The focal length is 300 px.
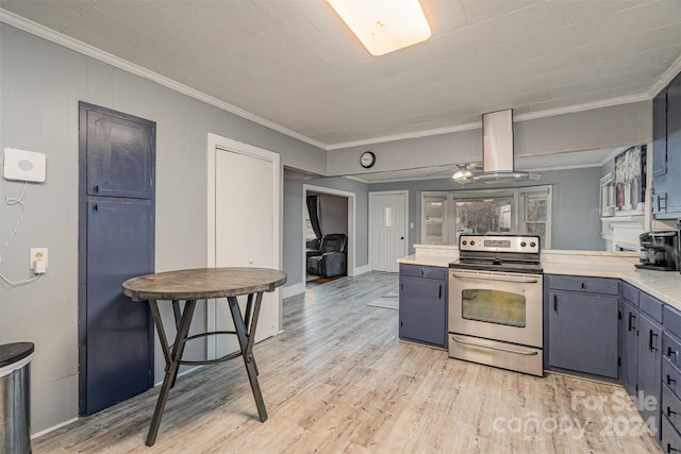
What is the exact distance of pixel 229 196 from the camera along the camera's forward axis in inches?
113

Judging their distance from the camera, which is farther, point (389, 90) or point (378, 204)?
point (378, 204)

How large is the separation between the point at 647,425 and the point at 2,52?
4.29 m

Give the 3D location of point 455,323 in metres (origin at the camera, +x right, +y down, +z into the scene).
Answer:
(1.09, 0.92, 2.86)

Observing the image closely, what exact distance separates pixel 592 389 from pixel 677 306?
4.00 ft

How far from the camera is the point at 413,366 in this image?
2713mm

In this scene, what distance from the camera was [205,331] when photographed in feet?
8.79

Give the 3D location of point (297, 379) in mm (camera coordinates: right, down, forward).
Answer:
(-352, 1245, 2473)

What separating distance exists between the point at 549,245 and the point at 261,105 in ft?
19.1

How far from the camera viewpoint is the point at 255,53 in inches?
78.9

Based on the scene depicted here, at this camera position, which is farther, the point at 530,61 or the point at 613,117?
the point at 613,117

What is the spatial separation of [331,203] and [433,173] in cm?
335

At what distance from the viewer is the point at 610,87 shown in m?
2.45

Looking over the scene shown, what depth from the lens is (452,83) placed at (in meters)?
2.40

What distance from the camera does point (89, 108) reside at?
6.42 ft

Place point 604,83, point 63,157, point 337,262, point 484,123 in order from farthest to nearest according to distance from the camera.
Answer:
point 337,262
point 484,123
point 604,83
point 63,157

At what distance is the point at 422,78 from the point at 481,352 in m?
2.41

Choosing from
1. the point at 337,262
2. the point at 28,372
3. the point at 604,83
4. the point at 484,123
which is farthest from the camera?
the point at 337,262

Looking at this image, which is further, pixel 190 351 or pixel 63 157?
pixel 190 351

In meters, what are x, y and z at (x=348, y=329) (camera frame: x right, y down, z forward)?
(0.10, 1.23, 3.63)

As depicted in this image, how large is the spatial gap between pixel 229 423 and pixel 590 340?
274 cm

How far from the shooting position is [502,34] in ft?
5.83
